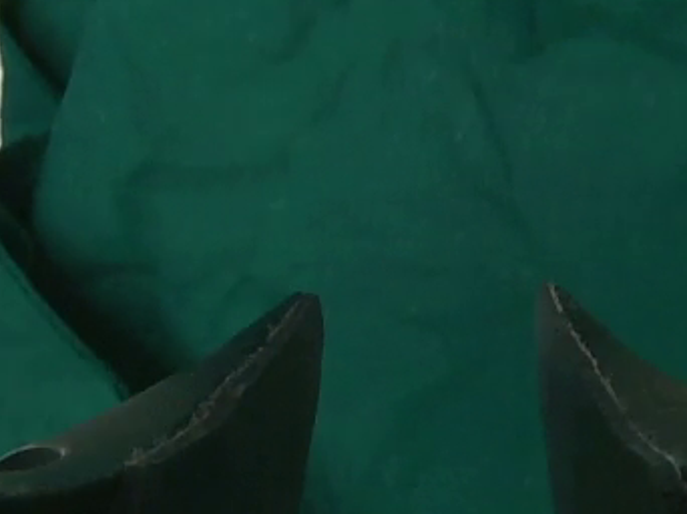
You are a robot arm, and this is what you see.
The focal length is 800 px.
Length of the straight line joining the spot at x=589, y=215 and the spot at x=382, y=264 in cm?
8.0cm
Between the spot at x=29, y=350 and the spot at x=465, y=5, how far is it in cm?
21.0cm
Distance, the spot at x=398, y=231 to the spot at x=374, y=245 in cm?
1.1cm
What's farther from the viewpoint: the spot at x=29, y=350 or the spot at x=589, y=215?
The spot at x=29, y=350
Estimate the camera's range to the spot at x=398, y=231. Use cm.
29.8cm
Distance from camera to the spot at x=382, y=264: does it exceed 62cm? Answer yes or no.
No
